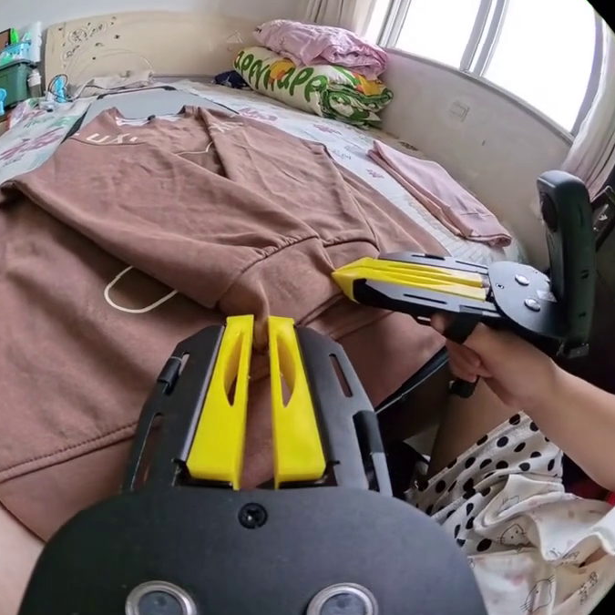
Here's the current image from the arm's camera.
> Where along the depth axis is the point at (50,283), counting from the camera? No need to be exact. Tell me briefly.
16 cm.
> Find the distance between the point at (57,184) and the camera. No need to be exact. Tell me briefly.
Maybe 25 cm.
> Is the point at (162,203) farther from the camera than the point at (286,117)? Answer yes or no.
no
